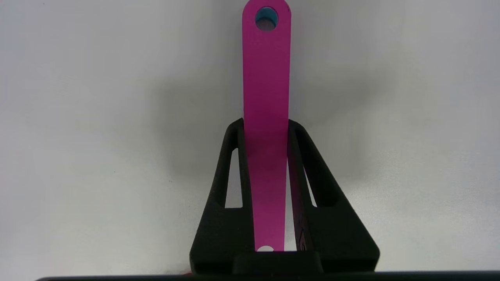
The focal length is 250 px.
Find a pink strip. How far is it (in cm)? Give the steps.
Pixel: (266, 78)
Endpoints: (244, 125), (288, 125)
Apparent size = 288 - 244 = 44 px
Real size ≈ 1.9 cm
Depth = focal length × real size / apparent size = 250 × 1.9 / 44 = 10.8 cm
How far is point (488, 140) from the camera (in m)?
0.12
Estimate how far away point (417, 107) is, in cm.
12.1
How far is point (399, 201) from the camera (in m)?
0.14
